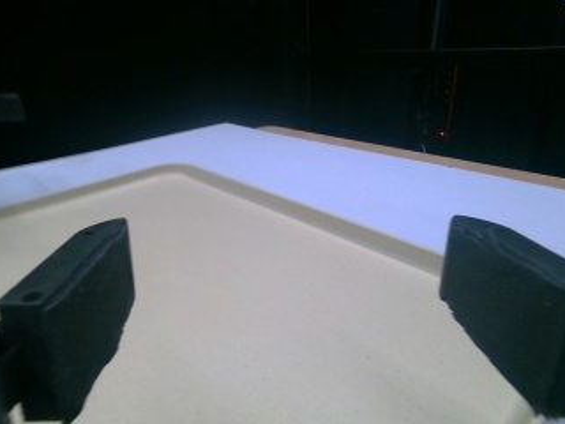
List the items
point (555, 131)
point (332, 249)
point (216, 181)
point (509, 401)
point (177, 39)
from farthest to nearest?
point (555, 131) → point (177, 39) → point (216, 181) → point (332, 249) → point (509, 401)

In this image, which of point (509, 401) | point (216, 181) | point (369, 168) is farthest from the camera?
point (369, 168)

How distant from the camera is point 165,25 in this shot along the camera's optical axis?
1067 millimetres

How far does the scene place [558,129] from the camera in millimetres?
1626

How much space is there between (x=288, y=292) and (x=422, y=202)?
17.5cm

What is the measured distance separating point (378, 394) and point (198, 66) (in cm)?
119.1

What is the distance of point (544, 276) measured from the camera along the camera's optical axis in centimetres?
6.9

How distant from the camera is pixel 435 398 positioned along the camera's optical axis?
15.6 cm

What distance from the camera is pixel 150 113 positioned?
1098mm

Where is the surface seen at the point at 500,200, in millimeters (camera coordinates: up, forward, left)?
(10, 340, -184)

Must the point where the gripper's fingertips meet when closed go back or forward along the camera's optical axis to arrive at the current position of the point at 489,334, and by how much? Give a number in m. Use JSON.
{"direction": "back", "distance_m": 0.030}

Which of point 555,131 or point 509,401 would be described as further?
point 555,131

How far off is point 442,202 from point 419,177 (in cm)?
6.5

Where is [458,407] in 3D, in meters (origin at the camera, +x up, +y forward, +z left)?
(-0.075, 0.153, -0.067)

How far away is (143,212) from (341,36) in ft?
4.719

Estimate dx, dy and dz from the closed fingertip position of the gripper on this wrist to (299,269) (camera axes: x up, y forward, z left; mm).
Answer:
(-30, 131, -10)

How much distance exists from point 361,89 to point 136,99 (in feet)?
2.907

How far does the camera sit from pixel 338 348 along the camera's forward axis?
0.181m

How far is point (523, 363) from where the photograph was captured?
0.074m

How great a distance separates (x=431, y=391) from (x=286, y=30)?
144.8 centimetres

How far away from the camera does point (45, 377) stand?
59mm

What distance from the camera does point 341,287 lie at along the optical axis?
0.225 meters

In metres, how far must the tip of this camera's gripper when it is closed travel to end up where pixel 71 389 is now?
0.066

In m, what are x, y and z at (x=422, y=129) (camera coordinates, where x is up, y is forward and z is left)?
(0.418, 2.011, -0.709)

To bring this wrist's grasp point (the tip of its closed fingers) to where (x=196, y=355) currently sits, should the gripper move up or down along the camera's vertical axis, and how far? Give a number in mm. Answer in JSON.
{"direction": "down", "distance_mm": 61}

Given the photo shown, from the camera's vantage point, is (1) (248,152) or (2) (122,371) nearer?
(2) (122,371)

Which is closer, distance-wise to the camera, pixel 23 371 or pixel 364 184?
pixel 23 371
